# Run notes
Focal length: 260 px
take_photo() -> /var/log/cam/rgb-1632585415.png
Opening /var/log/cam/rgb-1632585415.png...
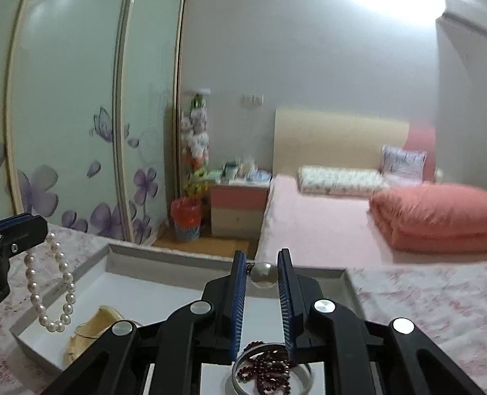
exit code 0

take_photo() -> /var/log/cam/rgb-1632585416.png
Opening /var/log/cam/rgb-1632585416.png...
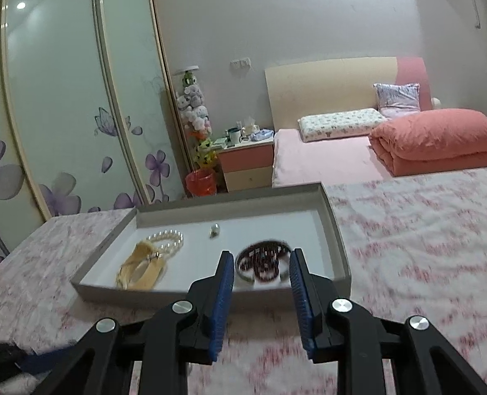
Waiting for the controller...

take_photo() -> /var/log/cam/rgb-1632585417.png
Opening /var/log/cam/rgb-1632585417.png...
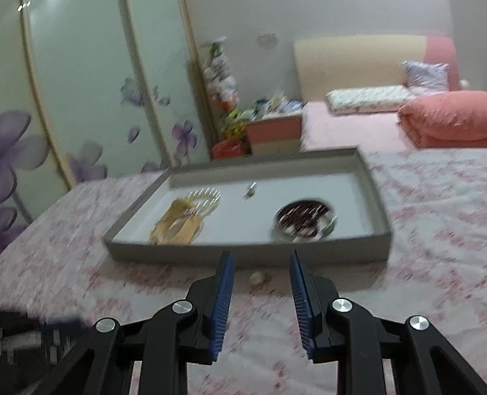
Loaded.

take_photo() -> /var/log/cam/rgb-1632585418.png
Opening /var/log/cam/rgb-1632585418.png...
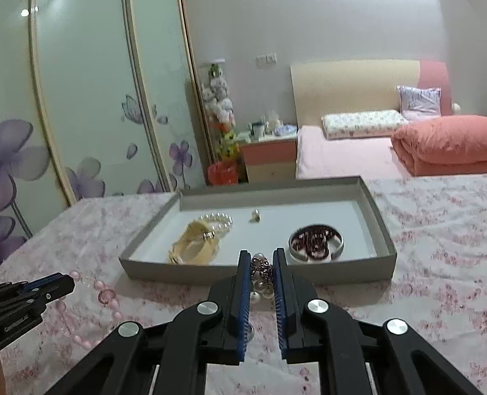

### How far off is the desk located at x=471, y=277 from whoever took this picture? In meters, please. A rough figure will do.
around 0.2 m

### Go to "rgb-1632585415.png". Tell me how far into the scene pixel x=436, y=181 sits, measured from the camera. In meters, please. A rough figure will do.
around 1.8 m

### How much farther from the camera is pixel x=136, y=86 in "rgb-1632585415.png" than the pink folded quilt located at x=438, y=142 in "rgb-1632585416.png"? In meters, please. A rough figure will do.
0.7 m

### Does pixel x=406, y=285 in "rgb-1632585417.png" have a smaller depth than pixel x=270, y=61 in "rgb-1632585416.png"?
yes

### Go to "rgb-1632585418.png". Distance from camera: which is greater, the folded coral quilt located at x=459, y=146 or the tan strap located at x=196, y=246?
the folded coral quilt

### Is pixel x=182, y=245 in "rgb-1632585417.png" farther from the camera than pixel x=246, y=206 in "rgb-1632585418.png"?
no

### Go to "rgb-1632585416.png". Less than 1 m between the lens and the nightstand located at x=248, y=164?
no

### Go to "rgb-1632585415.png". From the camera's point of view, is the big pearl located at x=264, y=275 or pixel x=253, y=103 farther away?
pixel x=253, y=103

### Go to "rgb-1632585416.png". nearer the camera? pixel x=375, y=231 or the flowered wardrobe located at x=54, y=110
pixel x=375, y=231

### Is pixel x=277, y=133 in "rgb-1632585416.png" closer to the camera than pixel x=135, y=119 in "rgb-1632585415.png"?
no

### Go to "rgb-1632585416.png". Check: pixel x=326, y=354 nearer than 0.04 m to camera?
no

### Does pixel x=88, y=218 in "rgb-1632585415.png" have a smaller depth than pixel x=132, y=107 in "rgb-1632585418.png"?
yes

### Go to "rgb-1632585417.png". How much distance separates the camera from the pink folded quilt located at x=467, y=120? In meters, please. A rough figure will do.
around 0.8 m

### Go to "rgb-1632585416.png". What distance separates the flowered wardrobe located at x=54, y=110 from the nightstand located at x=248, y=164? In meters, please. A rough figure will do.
around 1.5 m

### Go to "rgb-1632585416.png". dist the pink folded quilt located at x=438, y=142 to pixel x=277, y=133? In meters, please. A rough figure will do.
around 1.4 m

